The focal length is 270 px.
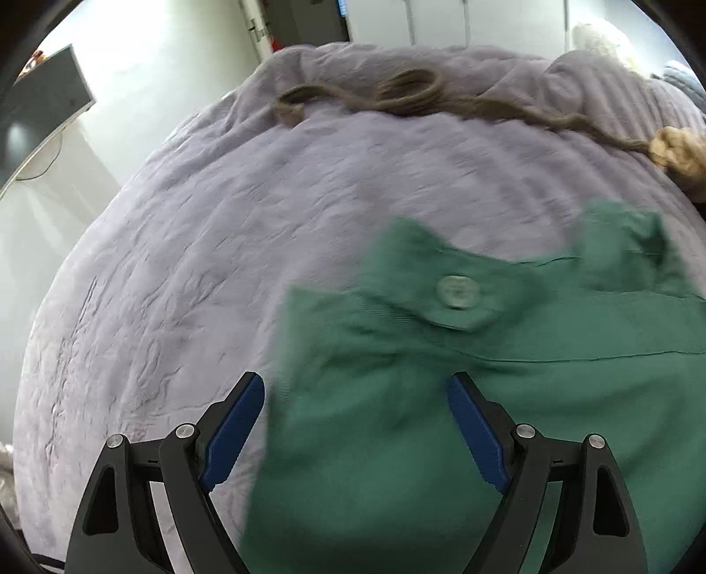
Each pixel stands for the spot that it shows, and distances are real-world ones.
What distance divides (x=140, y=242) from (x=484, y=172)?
0.377m

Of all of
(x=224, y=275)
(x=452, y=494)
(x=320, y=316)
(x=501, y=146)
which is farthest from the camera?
(x=501, y=146)

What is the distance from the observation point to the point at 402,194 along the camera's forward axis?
204 mm

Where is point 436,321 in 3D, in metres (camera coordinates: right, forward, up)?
(0.039, 0.125, -0.010)

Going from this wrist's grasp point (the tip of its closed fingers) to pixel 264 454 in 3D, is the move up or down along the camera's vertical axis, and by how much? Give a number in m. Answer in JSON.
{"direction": "down", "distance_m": 0.039}

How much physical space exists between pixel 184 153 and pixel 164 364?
0.420 meters

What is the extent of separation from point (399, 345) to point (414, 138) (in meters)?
0.254

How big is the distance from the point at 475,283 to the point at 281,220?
0.152 metres

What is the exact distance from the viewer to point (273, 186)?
0.242 m

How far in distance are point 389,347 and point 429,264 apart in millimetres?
53

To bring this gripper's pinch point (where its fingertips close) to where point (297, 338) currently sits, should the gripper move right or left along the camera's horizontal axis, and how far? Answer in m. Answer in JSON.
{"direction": "left", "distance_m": 0.028}

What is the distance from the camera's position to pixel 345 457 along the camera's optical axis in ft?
0.342

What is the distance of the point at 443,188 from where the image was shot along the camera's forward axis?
0.671 feet

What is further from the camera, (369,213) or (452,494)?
(369,213)

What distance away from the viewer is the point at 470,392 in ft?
0.304

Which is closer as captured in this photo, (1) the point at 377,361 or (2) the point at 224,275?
(1) the point at 377,361

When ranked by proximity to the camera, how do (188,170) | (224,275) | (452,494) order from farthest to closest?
(188,170) → (224,275) → (452,494)

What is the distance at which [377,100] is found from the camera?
0.333 m

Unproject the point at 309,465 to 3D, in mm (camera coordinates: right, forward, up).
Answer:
(-20, 103, -73)

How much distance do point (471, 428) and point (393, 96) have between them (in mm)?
433

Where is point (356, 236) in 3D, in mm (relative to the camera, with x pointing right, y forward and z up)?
(2, 184, 43)

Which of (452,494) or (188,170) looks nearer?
(452,494)

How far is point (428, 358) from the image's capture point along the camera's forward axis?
0.121m

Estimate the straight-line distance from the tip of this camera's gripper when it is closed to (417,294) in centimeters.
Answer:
4.9

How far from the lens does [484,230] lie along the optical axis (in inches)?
6.84

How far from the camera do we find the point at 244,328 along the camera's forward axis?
0.158 metres

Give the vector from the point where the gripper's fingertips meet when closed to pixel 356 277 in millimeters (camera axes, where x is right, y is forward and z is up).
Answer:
(2, 33, 48)
